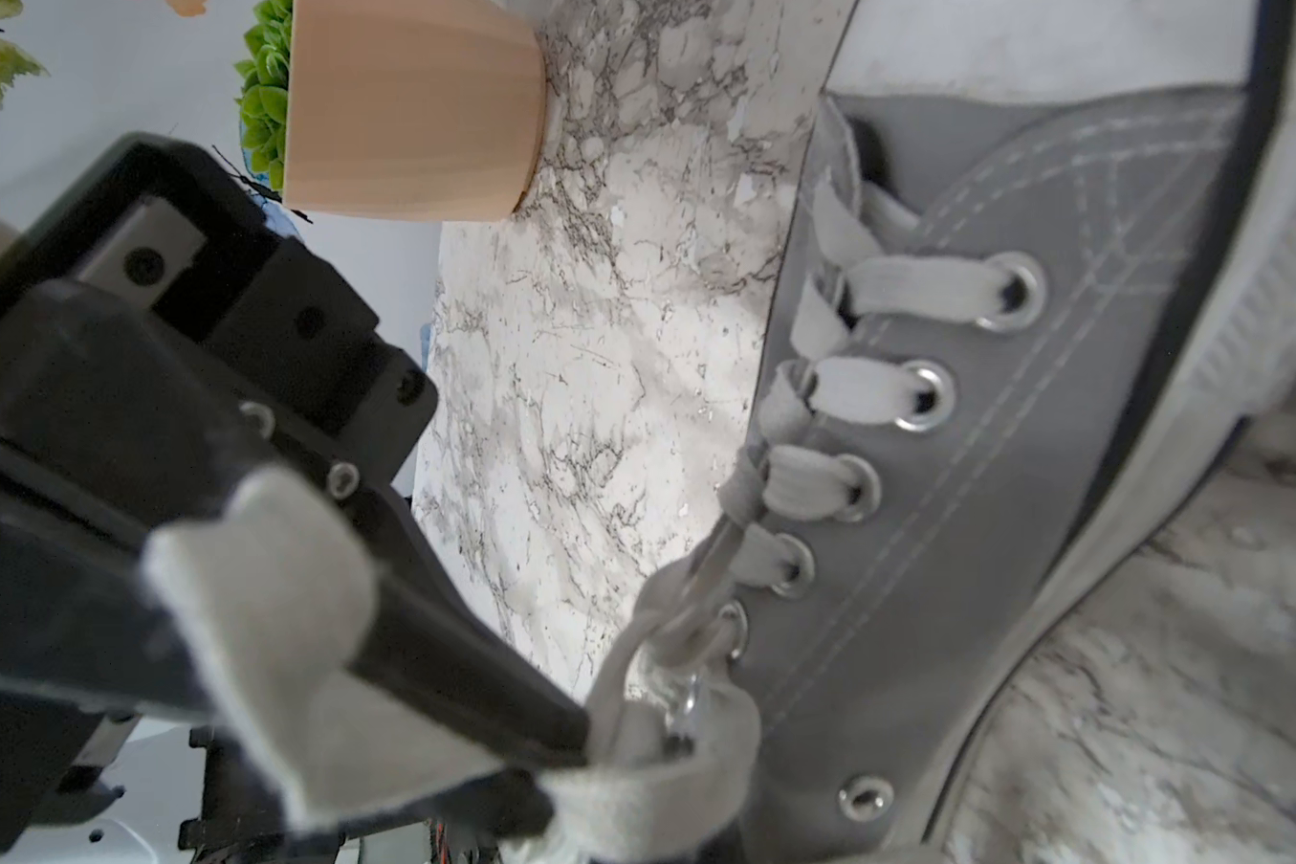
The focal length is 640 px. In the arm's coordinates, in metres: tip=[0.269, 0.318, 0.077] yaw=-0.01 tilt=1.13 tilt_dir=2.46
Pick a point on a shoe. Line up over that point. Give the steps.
Shoe: at (1112, 117)
Spot straight below the gripper: (753, 764)
Error right in the image ≈ 0.054 m
Error up in the image ≈ 0.082 m
Image right, in the arm's axes = (cos(yaw), sin(yaw)) = (cos(-0.01), sin(-0.01)) = (1.000, -0.010)
Image up, in the arm's axes = (-sin(yaw), cos(yaw)) = (0.010, 1.000)
Move = error right · image right + error up · image up = 0.054 · (1.000, -0.010) + 0.082 · (0.010, 1.000) = (0.055, 0.081) m
Goal = tip + move = (0.269, 0.318) + (0.055, 0.081) = (0.324, 0.399) m
Length of the move = √(0.055² + 0.081²) = 0.098 m
Lined up before the move (within 0.02 m)? 0.098 ≥ 0.02, so no
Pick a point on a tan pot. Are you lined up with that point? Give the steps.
Tan pot: at (417, 88)
Spot straight below the gripper: (753, 764)
Error right in the image ≈ -0.220 m
Error up in the image ≈ 0.229 m
Image right, in the arm's axes = (cos(yaw), sin(yaw)) = (cos(-0.01), sin(-0.01)) = (1.000, -0.010)
Image up, in the arm's axes = (-sin(yaw), cos(yaw)) = (0.010, 1.000)
Move = error right · image right + error up · image up = -0.220 · (1.000, -0.010) + 0.229 · (0.010, 1.000) = (-0.218, 0.231) m
Goal = tip + move = (0.269, 0.318) + (-0.218, 0.231) = (0.051, 0.549) m
Length of the move = √((-0.218)² + 0.231²) = 0.318 m
Lined up (within 0.02 m)? 0.318 ≥ 0.02, so no
